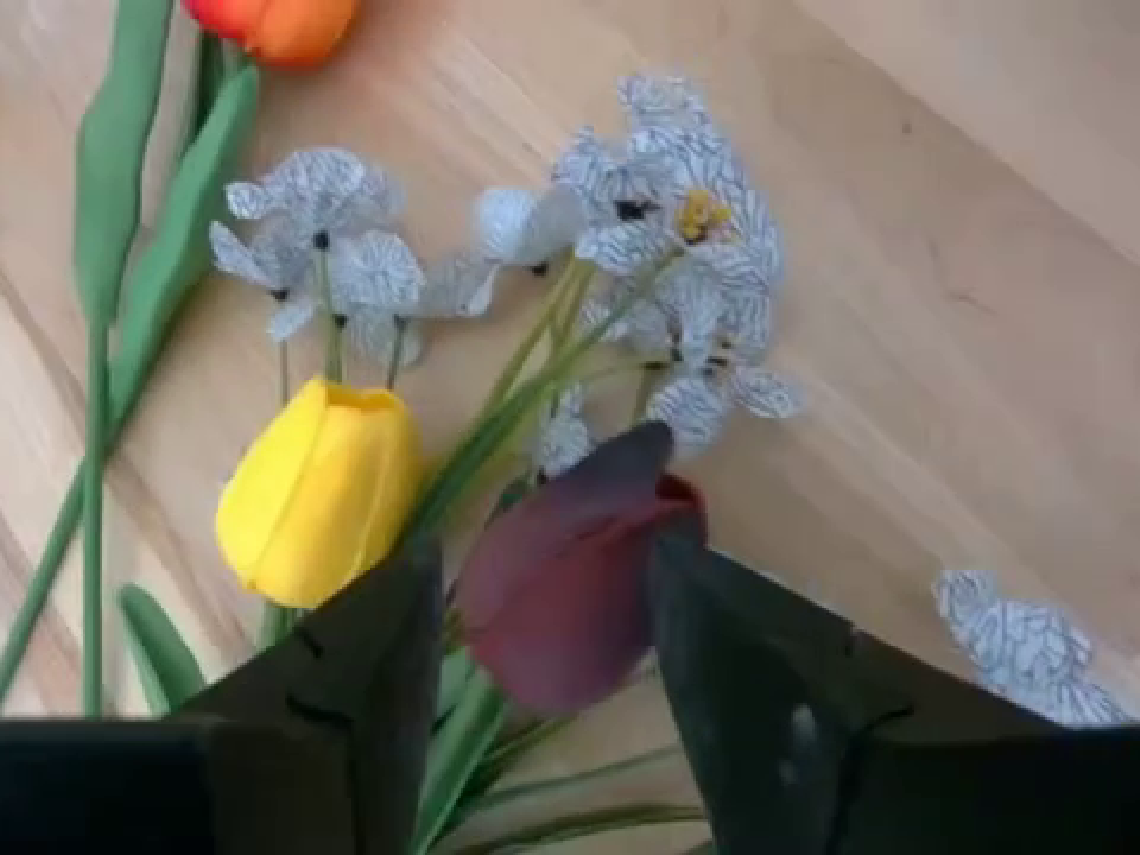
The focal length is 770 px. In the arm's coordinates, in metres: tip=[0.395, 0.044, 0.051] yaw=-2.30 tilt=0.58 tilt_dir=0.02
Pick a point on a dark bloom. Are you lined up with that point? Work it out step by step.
Dark bloom: at (566, 590)
Where the gripper would land: (562, 556)
Error right in the picture ~ 0.000 m
Error up in the picture ~ -0.005 m
Picture right, in the arm's axes = (cos(yaw), sin(yaw)) = (cos(-2.30), sin(-2.30)) = (-0.666, -0.746)
Picture up, in the arm's axes = (-sin(yaw), cos(yaw)) = (0.746, -0.666)
Move = error right * picture right + error up * picture up = 0.000 * (-0.666, -0.746) + (-0.005) * (0.746, -0.666) = (-0.004, 0.003) m
Target = tip + move = (0.395, 0.044) + (-0.004, 0.003) = (0.391, 0.047) m
Length of the move = sqrt((-0.004)**2 + 0.003**2) = 0.005 m
Lined up (within 0.02 m)? 0.005 < 0.02, so yes
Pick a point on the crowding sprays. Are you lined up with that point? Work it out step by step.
Crowding sprays: at (670, 226)
Where the gripper would land: (562, 556)
Error right in the picture ~ 0.010 m
Error up in the picture ~ 0.062 m
Picture right, in the arm's axes = (cos(yaw), sin(yaw)) = (cos(-2.30), sin(-2.30)) = (-0.666, -0.746)
Picture up, in the arm's axes = (-sin(yaw), cos(yaw)) = (0.746, -0.666)
Move = error right * picture right + error up * picture up = 0.010 * (-0.666, -0.746) + 0.062 * (0.746, -0.666) = (0.040, -0.049) m
Target = tip + move = (0.395, 0.044) + (0.040, -0.049) = (0.435, -0.005) m
Length of the move = sqrt(0.040**2 + (-0.049)**2) = 0.063 m
Lined up (within 0.02 m)? 0.063 >= 0.02, so no
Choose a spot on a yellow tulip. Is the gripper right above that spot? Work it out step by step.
Yellow tulip: at (319, 495)
Where the gripper would land: (562, 556)
Error right in the picture ~ -0.048 m
Error up in the picture ~ 0.008 m
Picture right, in the arm's axes = (cos(yaw), sin(yaw)) = (cos(-2.30), sin(-2.30)) = (-0.666, -0.746)
Picture up, in the arm's axes = (-sin(yaw), cos(yaw)) = (0.746, -0.666)
Move = error right * picture right + error up * picture up = -0.048 * (-0.666, -0.746) + 0.008 * (0.746, -0.666) = (0.038, 0.030) m
Target = tip + move = (0.395, 0.044) + (0.038, 0.030) = (0.433, 0.074) m
Length of the move = sqrt(0.038**2 + 0.030**2) = 0.048 m
Lined up (within 0.02 m)? 0.048 >= 0.02, so no
